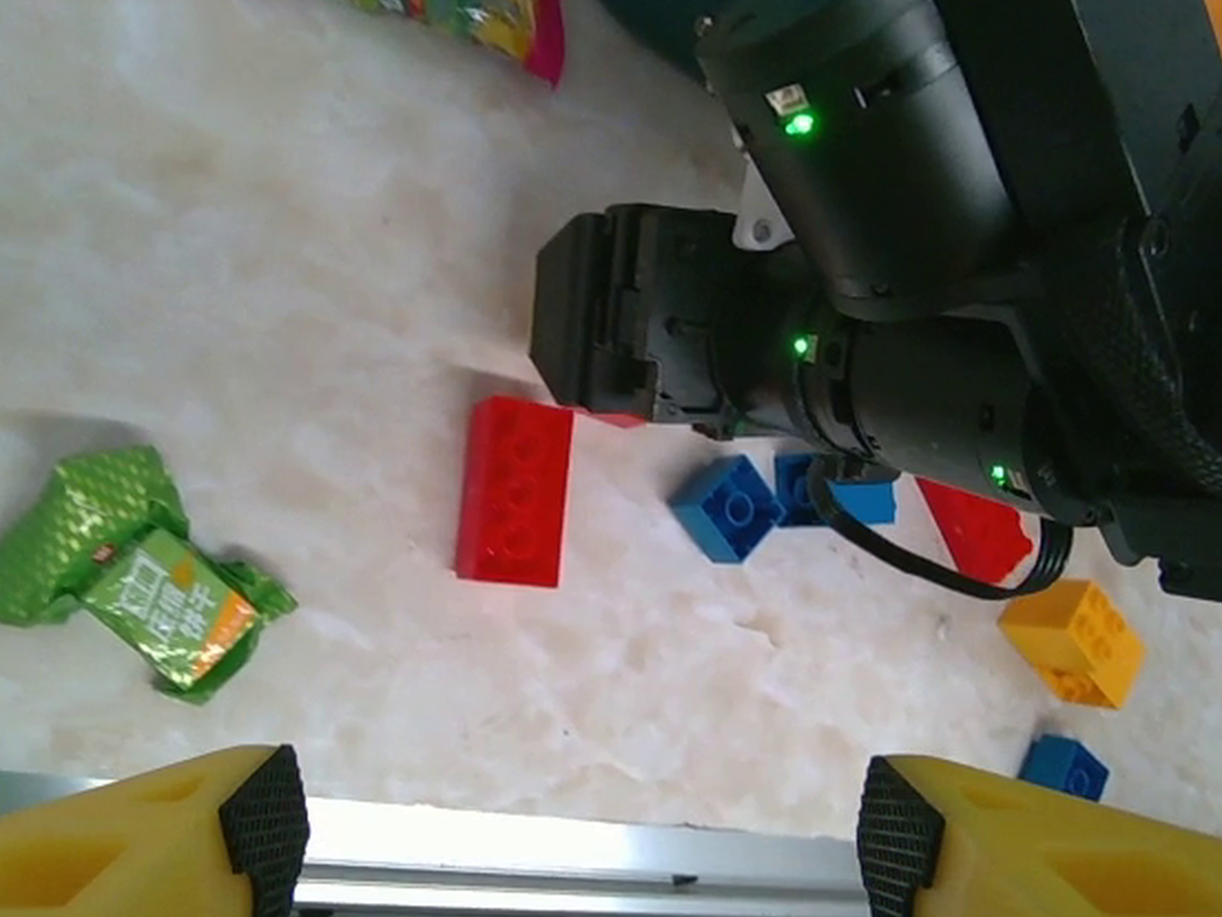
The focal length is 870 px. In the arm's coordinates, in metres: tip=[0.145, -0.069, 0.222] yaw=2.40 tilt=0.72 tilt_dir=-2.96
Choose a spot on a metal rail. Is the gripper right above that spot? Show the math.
Metal rail: at (592, 889)
Going straight down, the gripper lands at: (271, 636)
Error right in the image ≈ 0.121 m
Error up in the image ≈ -0.099 m
Image right, in the arm's axes = (cos(yaw), sin(yaw)) = (cos(2.40), sin(2.40)) = (-0.737, 0.675)
Image up, in the arm's axes = (-sin(yaw), cos(yaw)) = (-0.675, -0.737)
Move = error right * image right + error up * image up = 0.121 * (-0.737, 0.675) + (-0.099) * (-0.675, -0.737) = (-0.022, 0.155) m
Goal = tip + move = (0.145, -0.069) + (-0.022, 0.155) = (0.123, 0.086) m
Length of the move = sqrt((-0.022)^2 + 0.155^2) = 0.157 m
Lined up (within 0.02 m)? 0.157 >= 0.02, so no
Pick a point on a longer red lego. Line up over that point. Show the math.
Longer red lego: at (514, 490)
Going straight down, the gripper lands at: (271, 636)
Error right in the image ≈ 0.075 m
Error up in the image ≈ 0.050 m
Image right, in the arm's axes = (cos(yaw), sin(yaw)) = (cos(2.40), sin(2.40)) = (-0.737, 0.675)
Image up, in the arm's axes = (-sin(yaw), cos(yaw)) = (-0.675, -0.737)
Move = error right * image right + error up * image up = 0.075 * (-0.737, 0.675) + 0.050 * (-0.675, -0.737) = (-0.089, 0.014) m
Goal = tip + move = (0.145, -0.069) + (-0.089, 0.014) = (0.056, -0.055) m
Length of the move = sqrt((-0.089)^2 + 0.014^2) = 0.090 m
Lined up before moving (within 0.02 m)? 0.090 >= 0.02, so no
